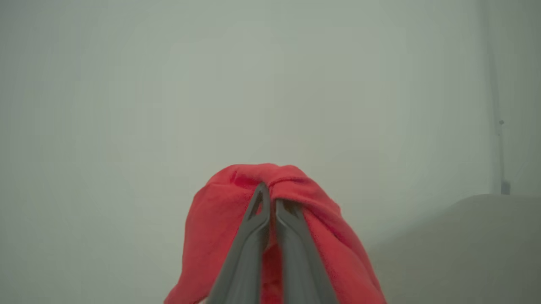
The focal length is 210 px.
[request] Say which is nearer to the lens: the point at (482, 76) or the point at (281, 114).
[reply] point at (281, 114)
[request] How far from the point at (363, 215) is the point at (178, 150)? Measure in meters. Leave out the unit.
[reply] 0.599
[request] Along the viewing direction, how far away is the point at (178, 150)? Measure in meters. Leave out the unit.
[reply] 0.470
[request] Please tell me the depth of the point at (363, 215) as seen from the camera. Measure in meters. Leave out the unit.
[reply] 0.684
[request] Which would the camera see as farther away: the point at (82, 282) or the point at (383, 52)?
[reply] point at (383, 52)
[request] What depth would a depth sensor at the camera report for the point at (166, 44)? Measure in meters. Leave out the unit.
[reply] 0.438
